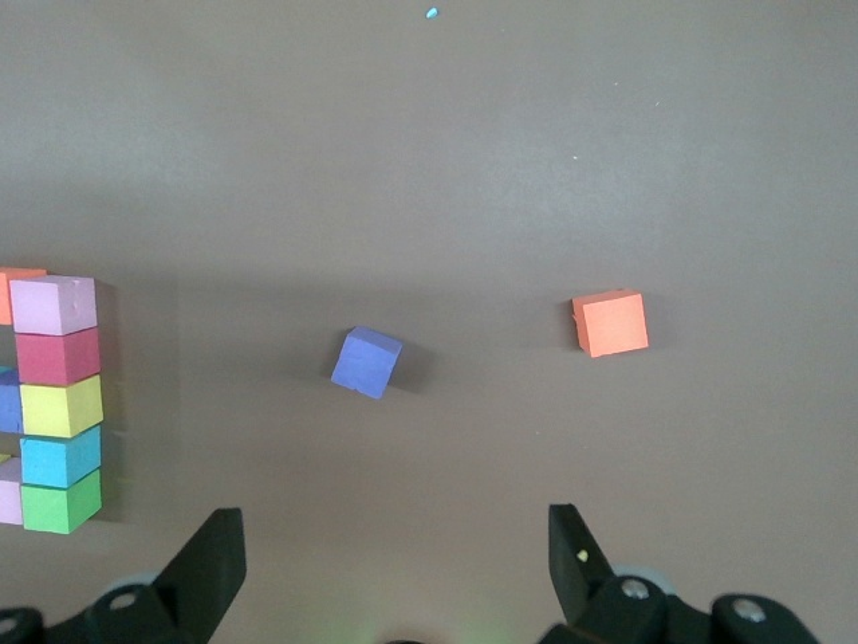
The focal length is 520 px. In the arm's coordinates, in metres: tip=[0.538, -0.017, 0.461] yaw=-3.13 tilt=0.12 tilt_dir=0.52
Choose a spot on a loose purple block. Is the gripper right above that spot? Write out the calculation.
Loose purple block: at (365, 364)
Where the gripper would land: (459, 306)
Offset right in the picture: about -0.104 m
Offset up in the picture: about -0.057 m
Picture right, in the arm's axes = (cos(yaw), sin(yaw)) = (cos(-3.13), sin(-3.13)) = (-1.000, -0.012)
Picture up, in the arm's axes = (-sin(yaw), cos(yaw)) = (0.012, -1.000)
Move = offset right * picture right + offset up * picture up = -0.104 * (-1.000, -0.012) + (-0.057) * (0.012, -1.000) = (0.103, 0.058) m
Goal = tip + move = (0.538, -0.017) + (0.103, 0.058) = (0.641, 0.041) m
Distance to move = sqrt(0.103^2 + 0.058^2) = 0.118 m
Lined up (within 0.02 m)? 0.118 >= 0.02, so no
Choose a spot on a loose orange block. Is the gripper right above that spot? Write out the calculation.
Loose orange block: at (613, 324)
Where the gripper would land: (459, 306)
Offset right in the picture: about 0.166 m
Offset up in the picture: about -0.012 m
Picture right, in the arm's axes = (cos(yaw), sin(yaw)) = (cos(-3.13), sin(-3.13)) = (-1.000, -0.012)
Picture up, in the arm's axes = (-sin(yaw), cos(yaw)) = (0.012, -1.000)
Move = offset right * picture right + offset up * picture up = 0.166 * (-1.000, -0.012) + (-0.012) * (0.012, -1.000) = (-0.166, 0.010) m
Goal = tip + move = (0.538, -0.017) + (-0.166, 0.010) = (0.372, -0.007) m
Distance to move = sqrt((-0.166)^2 + 0.010^2) = 0.166 m
Lined up (within 0.02 m)? 0.166 >= 0.02, so no
